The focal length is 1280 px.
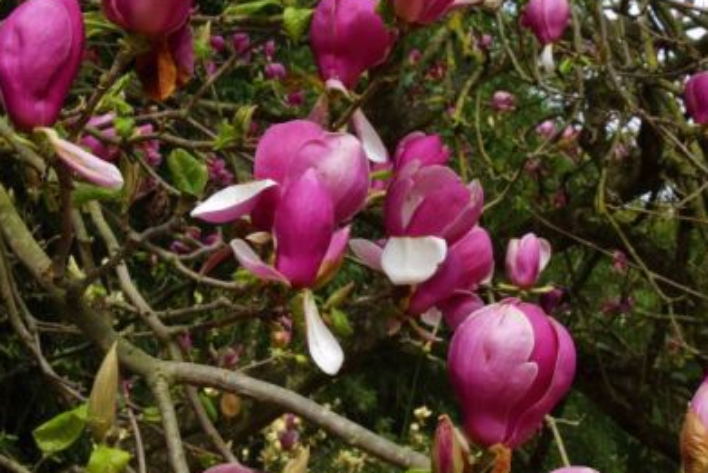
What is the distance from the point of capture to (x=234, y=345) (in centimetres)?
236

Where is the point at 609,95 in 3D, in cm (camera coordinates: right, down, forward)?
(51, -28, 267)

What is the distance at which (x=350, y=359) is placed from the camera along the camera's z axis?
238cm

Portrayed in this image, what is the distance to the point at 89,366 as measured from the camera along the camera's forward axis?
102 inches

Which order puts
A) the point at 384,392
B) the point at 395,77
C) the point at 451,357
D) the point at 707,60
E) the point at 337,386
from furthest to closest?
the point at 384,392 > the point at 337,386 > the point at 707,60 > the point at 395,77 > the point at 451,357

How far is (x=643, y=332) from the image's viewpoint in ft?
12.9

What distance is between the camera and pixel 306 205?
80 cm

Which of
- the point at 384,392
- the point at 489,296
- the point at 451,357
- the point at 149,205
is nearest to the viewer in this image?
the point at 451,357

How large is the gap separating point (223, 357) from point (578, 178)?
150cm

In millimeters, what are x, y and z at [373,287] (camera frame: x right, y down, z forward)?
(28, 73, 1841)

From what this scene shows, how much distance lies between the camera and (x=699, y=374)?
353 centimetres

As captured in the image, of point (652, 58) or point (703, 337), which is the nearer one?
point (652, 58)

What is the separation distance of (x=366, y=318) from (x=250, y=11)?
3.83 ft

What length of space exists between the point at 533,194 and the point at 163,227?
6.93 ft

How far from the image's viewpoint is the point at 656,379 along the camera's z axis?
129 inches

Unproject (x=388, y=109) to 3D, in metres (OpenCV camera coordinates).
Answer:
(0.06, -0.24, 2.49)

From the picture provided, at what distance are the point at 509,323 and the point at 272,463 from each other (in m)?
1.69

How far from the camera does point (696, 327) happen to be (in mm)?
3305

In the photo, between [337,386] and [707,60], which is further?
[337,386]

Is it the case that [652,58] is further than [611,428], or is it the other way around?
[611,428]

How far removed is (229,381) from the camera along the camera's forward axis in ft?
2.33

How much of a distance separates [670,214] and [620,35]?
377 millimetres

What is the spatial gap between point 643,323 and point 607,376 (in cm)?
47
